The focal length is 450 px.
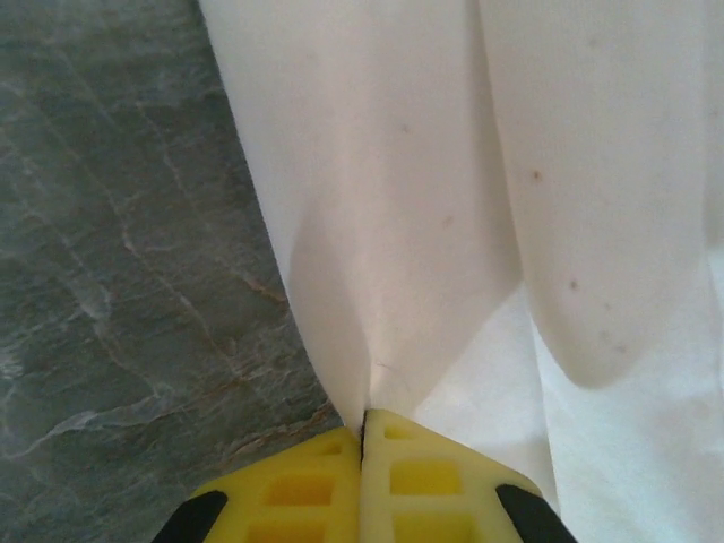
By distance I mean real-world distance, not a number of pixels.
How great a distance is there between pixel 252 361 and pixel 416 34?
0.224ft

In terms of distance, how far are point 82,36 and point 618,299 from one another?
0.131 meters

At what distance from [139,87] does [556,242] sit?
3.66 inches

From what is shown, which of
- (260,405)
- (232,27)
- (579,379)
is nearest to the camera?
(232,27)

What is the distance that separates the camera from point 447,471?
70 millimetres

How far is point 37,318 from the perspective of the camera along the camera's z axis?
0.070 meters

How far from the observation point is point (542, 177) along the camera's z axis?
3.97 inches

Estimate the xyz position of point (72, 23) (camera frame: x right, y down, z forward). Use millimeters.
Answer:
(-39, -34, 61)

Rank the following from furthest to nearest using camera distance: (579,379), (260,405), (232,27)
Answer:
(579,379), (260,405), (232,27)

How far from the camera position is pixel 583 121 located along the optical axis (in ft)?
0.331

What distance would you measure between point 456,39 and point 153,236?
0.065 m

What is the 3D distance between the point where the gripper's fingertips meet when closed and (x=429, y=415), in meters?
0.020

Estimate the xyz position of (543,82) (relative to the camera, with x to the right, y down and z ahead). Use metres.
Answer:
(0.040, -0.040, 0.094)

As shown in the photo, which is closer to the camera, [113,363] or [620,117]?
[113,363]

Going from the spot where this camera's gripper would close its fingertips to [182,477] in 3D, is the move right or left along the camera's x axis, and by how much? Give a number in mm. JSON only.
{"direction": "left", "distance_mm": 36}

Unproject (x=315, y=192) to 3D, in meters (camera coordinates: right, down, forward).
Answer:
(-0.008, -0.015, 0.082)

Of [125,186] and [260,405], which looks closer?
[125,186]

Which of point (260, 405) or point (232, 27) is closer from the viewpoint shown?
point (232, 27)

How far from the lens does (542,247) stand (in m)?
0.106

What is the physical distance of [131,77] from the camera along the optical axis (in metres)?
0.065

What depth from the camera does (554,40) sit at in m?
0.092

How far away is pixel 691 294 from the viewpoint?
0.128 m

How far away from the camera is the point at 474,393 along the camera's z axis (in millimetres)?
109

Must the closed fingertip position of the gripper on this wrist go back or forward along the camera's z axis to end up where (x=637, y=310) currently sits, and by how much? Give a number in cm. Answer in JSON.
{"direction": "forward", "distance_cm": 3.0}

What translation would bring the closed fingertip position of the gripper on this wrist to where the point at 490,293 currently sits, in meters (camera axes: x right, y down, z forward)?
(0.030, -0.030, 0.009)

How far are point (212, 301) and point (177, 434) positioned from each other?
2.8 cm

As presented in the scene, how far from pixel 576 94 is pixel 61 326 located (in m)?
0.111
